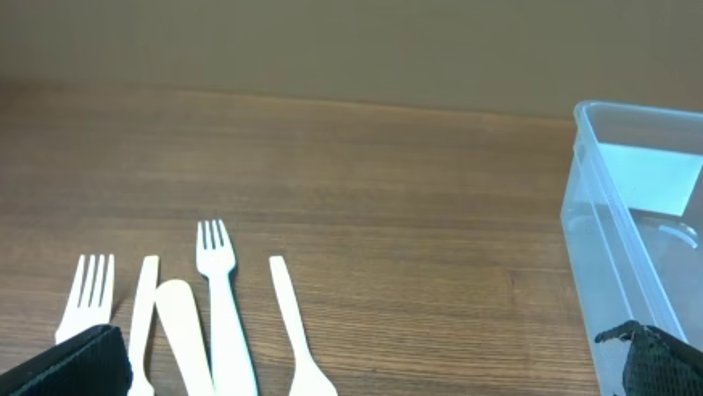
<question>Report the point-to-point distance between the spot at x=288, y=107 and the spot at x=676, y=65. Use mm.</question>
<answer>approx. 440 mm</answer>
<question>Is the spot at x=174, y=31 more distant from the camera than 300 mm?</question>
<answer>yes</answer>
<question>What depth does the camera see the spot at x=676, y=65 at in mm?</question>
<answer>approx. 554 mm</answer>
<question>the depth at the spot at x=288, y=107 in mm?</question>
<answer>approx. 601 mm</answer>
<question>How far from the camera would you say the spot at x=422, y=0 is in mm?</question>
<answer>approx. 545 mm</answer>
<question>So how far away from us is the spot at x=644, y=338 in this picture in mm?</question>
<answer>approx. 88 mm</answer>
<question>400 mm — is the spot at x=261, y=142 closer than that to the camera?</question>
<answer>no</answer>
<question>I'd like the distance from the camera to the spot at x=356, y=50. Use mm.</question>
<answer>approx. 585 mm</answer>
